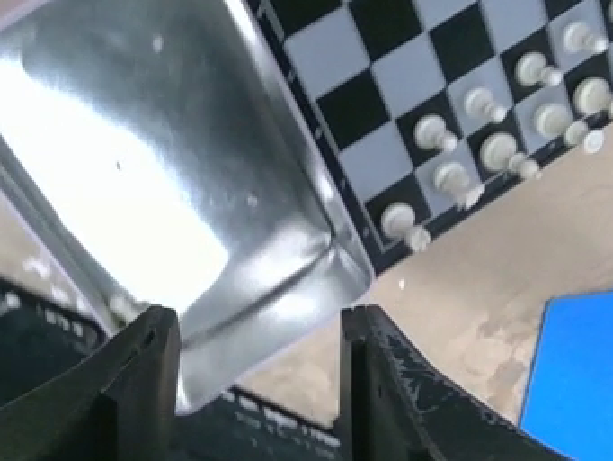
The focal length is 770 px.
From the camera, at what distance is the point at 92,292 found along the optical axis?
1.180 feet

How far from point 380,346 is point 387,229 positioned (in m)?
0.278

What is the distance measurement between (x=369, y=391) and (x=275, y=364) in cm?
32.7

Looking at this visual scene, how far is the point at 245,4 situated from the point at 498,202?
7.97 inches

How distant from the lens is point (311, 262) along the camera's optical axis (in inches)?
15.93

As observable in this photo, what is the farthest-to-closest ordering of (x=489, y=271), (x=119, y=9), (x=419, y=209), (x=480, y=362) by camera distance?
(x=480, y=362), (x=489, y=271), (x=419, y=209), (x=119, y=9)

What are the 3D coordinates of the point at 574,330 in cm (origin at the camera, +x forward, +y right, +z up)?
(51.4, 17.7, -6.5)

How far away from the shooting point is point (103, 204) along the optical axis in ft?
1.142

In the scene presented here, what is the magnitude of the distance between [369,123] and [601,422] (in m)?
0.330

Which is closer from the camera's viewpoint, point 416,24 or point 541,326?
point 416,24

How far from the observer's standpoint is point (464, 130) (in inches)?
15.42

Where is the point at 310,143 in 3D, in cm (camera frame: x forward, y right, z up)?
(35.4, 0.2, 4.0)

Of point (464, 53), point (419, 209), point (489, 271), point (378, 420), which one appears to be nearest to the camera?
point (378, 420)

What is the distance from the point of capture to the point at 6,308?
0.352 meters

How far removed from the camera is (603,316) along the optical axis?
519mm

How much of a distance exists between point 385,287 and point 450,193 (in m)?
0.071

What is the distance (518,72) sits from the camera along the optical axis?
0.386m

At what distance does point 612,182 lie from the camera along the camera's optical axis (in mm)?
474

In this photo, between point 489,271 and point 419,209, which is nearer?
point 419,209

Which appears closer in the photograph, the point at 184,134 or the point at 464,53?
the point at 184,134

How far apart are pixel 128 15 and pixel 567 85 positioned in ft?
0.754

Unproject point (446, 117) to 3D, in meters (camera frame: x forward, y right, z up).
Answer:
(0.384, 0.070, 0.056)

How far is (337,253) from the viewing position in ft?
1.327
